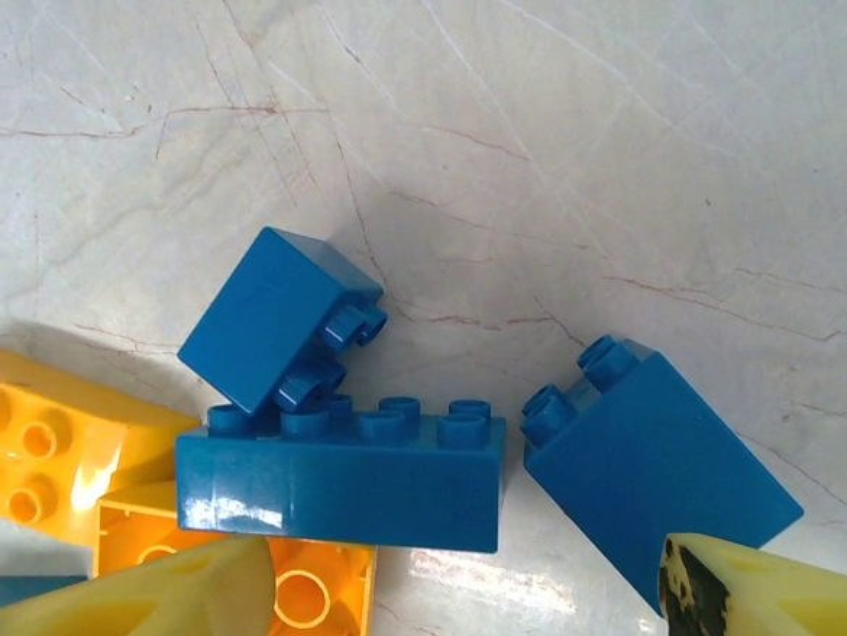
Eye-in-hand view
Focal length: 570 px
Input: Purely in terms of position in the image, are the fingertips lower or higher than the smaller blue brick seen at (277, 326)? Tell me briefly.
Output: The fingertips are lower in the image.
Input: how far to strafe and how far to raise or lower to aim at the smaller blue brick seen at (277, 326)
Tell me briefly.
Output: Go 1.4 inches to the left and 1.1 inches up.
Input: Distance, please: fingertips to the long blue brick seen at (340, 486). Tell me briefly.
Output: Close to 1.2 inches.
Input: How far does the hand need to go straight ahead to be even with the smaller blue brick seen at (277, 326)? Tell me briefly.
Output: Approximately 1.2 inches.
